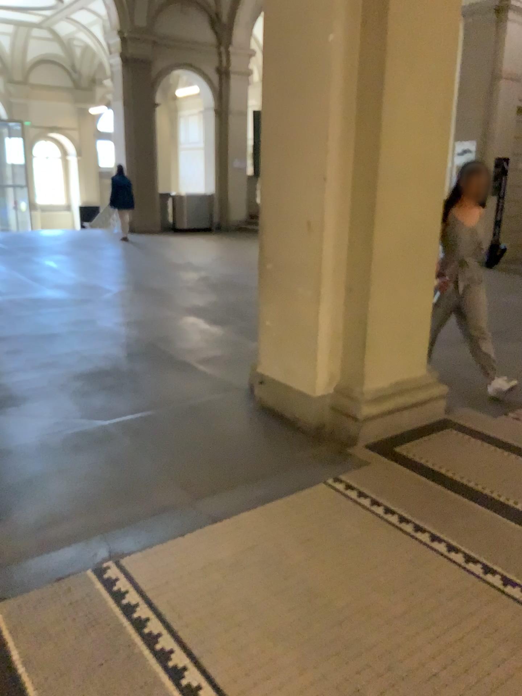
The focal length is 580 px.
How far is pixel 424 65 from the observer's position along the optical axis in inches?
115

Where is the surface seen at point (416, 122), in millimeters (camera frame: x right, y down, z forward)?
(786, -1142, 2984)

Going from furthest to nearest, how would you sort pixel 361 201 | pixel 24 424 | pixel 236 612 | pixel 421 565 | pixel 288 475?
pixel 24 424 → pixel 361 201 → pixel 288 475 → pixel 421 565 → pixel 236 612

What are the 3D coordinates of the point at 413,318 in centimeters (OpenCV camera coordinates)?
(86, -16, 332)

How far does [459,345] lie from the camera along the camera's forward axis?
15.7ft

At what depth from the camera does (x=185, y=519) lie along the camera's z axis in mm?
2441

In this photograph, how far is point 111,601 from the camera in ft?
6.36

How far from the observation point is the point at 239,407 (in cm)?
371

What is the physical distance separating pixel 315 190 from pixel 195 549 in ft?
6.06

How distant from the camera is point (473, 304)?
395cm

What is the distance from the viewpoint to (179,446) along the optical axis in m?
3.14

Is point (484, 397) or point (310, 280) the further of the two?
point (484, 397)

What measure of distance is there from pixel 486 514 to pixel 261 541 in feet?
3.25

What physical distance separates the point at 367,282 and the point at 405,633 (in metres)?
1.82

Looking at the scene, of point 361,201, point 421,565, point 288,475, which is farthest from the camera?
point 361,201

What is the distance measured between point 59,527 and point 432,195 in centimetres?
249

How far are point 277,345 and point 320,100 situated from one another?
1.37 metres

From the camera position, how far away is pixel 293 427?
3.43m

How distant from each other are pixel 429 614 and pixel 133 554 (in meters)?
1.08

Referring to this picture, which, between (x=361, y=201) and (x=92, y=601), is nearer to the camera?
(x=92, y=601)

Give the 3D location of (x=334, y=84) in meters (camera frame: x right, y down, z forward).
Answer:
(0.36, -1.29, 2.88)

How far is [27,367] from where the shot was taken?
14.2 ft

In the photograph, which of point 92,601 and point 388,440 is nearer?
point 92,601
